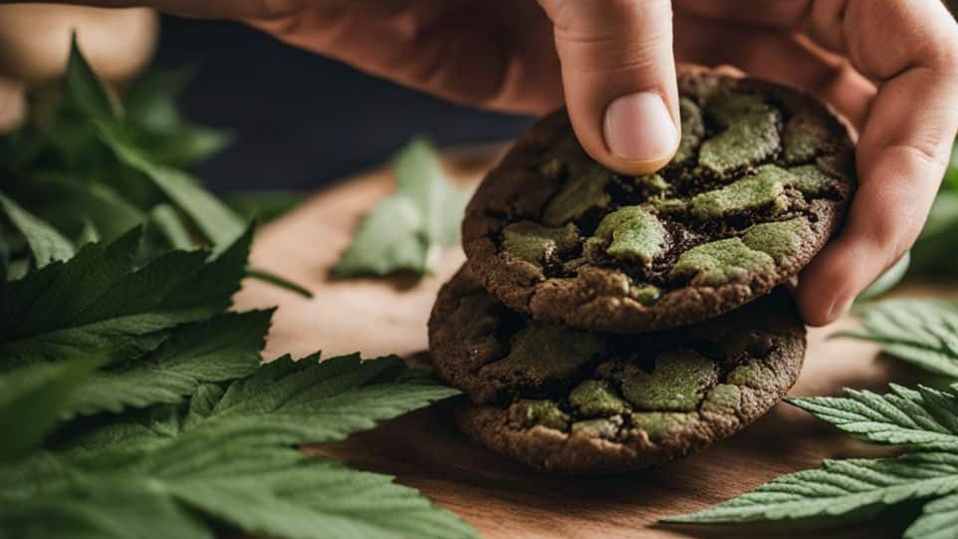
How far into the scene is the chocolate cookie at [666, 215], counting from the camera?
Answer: I'd estimate 32.2 cm.
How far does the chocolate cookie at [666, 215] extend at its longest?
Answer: Best guess, 7.8 cm.
